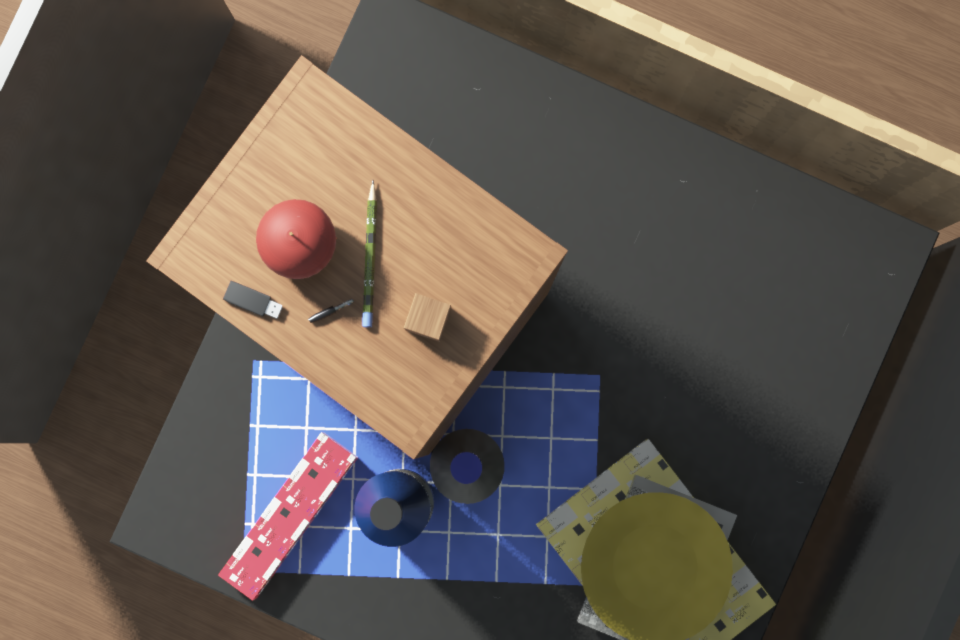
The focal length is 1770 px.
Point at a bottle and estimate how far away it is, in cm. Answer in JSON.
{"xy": [394, 507], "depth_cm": 167.3}
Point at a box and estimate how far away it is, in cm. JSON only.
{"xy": [288, 516], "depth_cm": 193.5}
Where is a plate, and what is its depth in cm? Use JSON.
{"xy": [656, 567], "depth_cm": 191.8}
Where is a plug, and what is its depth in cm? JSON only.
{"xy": [329, 311], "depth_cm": 152.2}
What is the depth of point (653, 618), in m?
1.91
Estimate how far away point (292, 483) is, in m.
1.94
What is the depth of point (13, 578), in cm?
269.1
